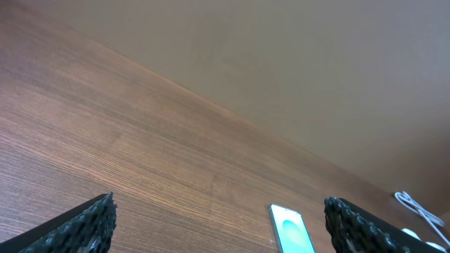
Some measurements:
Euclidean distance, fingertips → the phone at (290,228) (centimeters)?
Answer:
32.4
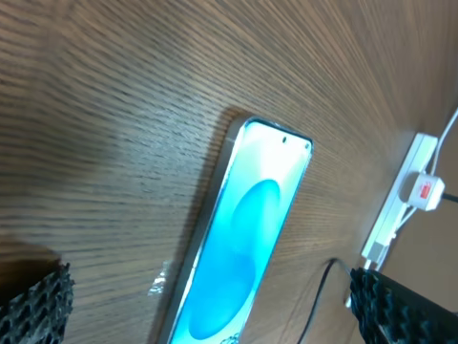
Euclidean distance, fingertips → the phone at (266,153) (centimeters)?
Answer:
7.0
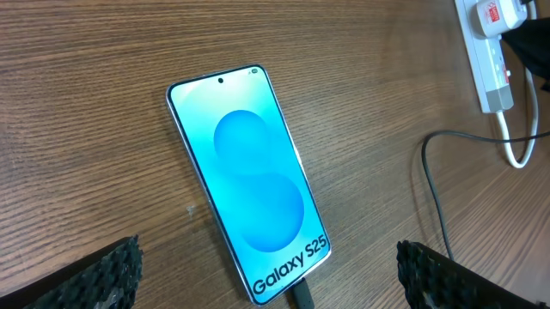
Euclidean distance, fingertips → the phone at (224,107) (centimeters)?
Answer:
10.4
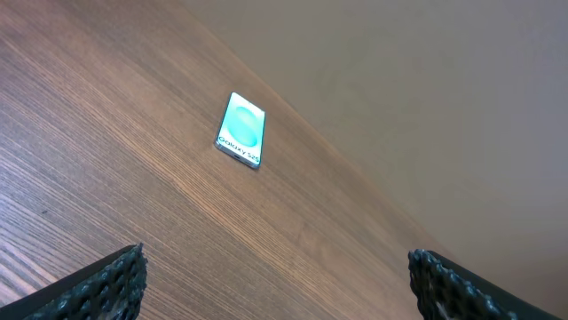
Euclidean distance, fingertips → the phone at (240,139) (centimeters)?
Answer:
32.1
